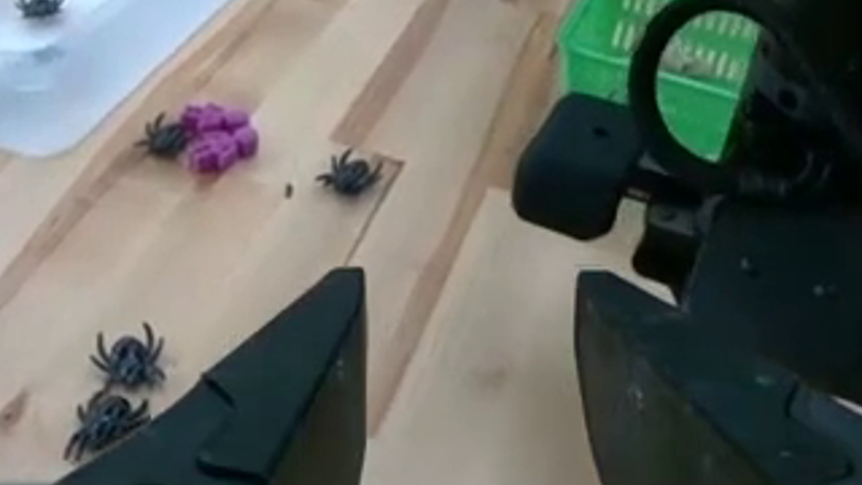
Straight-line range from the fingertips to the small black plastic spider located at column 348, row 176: 31.8cm.
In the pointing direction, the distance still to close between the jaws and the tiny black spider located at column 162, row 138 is 31.5cm.
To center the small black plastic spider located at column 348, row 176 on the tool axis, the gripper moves 3.4cm to the left and 9.9cm down.
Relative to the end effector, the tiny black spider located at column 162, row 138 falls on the left.
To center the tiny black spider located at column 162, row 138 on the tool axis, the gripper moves 12.7cm to the left and 8.5cm down.
